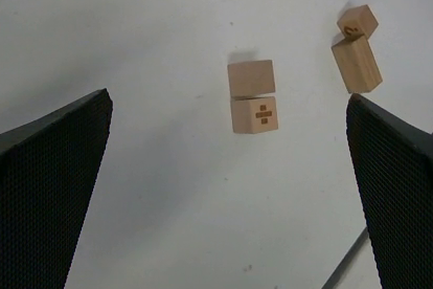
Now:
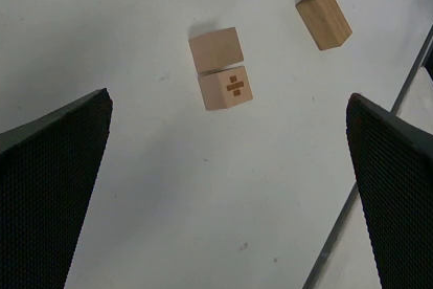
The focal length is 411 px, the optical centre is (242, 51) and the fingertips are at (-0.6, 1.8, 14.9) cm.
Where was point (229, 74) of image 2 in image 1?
[260, 102]
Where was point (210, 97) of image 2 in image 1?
[239, 121]
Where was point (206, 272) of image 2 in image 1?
[209, 286]
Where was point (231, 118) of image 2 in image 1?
[255, 144]
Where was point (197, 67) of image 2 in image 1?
[231, 91]
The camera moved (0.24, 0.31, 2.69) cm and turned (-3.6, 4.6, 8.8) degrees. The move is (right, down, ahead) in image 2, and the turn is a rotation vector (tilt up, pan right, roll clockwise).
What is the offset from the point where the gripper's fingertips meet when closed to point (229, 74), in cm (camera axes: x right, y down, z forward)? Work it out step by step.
In image 1: (260, 102)
Lens distortion: small
Without the rotation = (260, 102) rotated by (3.6, -4.6, -8.8) degrees = (233, 75)
Parallax in x = 233 - 229 = 4 px, too small to triangulate
Depth ~ 33.7 cm
Right of the camera = (x - centre x) * depth / focal length = (229 - 242) * 33.7 / 411 = -1.1 cm
Down from the camera = (y - centre y) * depth / focal length = (74 - 51) * 33.7 / 411 = 1.9 cm
Offset = (right, down, depth) - fingertips = (-1.1, 1.9, 33.7) - (-0.6, 1.8, 14.9) = (-0.5, 0.1, 18.8) cm
Would the fingertips close on that exact spot? no
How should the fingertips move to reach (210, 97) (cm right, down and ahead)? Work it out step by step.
In image 1: (239, 121)
Lens distortion: small
Without the rotation = (239, 121) rotated by (3.6, -4.6, -8.8) degrees = (215, 97)
Parallax in x = 215 - 210 = 5 px, too small to triangulate
Depth ~ 34.2 cm
Right of the camera = (x - centre x) * depth / focal length = (210 - 242) * 34.2 / 411 = -2.7 cm
Down from the camera = (y - centre y) * depth / focal length = (97 - 51) * 34.2 / 411 = 3.8 cm
Offset = (right, down, depth) - fingertips = (-2.7, 3.8, 34.2) - (-0.6, 1.8, 14.9) = (-2.1, 2.0, 19.3) cm
Would the fingertips close on that exact spot? no
